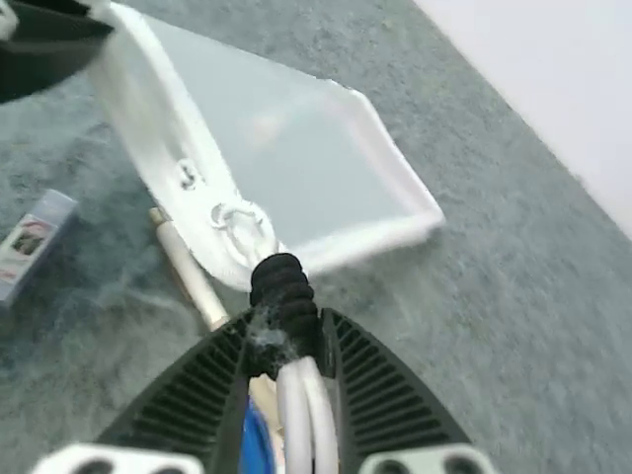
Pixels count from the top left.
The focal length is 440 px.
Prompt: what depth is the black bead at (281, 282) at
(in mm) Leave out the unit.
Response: 132

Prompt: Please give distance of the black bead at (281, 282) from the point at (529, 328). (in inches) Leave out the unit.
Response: 10.3

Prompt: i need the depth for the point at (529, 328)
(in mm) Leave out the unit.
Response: 329

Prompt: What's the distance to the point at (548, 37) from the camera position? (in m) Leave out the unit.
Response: 0.385

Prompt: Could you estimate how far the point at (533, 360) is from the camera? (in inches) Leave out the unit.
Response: 12.5

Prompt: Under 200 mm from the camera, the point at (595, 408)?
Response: no

